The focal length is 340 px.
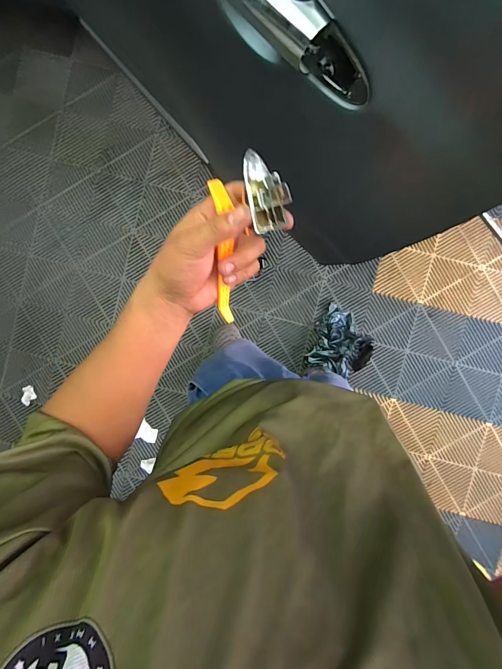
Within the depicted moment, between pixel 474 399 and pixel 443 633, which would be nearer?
pixel 443 633

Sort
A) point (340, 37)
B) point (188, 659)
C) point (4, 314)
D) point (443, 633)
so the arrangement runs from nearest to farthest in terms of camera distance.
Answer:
point (188, 659) < point (443, 633) < point (340, 37) < point (4, 314)

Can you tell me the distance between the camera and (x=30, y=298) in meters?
1.456

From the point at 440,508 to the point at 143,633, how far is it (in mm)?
1632

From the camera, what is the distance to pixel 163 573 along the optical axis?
0.604 feet

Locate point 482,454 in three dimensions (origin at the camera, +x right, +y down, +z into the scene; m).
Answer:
(0.953, 0.496, 1.413)

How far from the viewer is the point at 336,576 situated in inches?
8.71

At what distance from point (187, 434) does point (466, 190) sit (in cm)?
37.2

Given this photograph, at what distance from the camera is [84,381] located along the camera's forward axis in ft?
1.135

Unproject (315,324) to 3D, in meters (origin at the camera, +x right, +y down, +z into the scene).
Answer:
(0.266, -0.041, 1.401)

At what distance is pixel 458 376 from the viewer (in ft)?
4.606

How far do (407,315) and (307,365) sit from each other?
18.27 inches

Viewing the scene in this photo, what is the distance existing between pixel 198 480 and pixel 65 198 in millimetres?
1516

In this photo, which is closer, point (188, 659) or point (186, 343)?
point (188, 659)

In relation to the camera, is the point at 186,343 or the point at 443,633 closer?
the point at 443,633

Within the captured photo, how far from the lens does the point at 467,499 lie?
142.2 centimetres

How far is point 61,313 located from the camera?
1.447m

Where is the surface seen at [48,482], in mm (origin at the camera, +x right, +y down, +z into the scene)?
(-155, 113, 262)

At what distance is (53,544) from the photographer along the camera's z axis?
0.655 ft

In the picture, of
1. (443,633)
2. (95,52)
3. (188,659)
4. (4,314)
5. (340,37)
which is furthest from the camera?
(4,314)

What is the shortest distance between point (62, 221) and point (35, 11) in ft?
2.314

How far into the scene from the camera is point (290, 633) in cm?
17.7

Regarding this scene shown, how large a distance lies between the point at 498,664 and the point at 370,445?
0.658 feet
